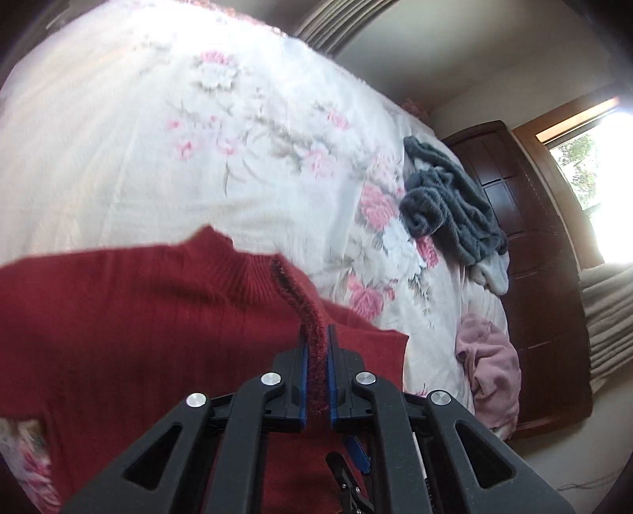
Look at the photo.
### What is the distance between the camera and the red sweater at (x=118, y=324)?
0.171 meters.

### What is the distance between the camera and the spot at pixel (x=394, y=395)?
0.069 meters.

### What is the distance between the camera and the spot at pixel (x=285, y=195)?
0.391 meters.

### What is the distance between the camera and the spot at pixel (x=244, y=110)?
0.401 meters.

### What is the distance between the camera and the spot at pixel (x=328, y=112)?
0.568 meters.

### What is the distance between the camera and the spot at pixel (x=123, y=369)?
0.160 meters.

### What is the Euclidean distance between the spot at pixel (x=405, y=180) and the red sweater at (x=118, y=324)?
0.764 meters.

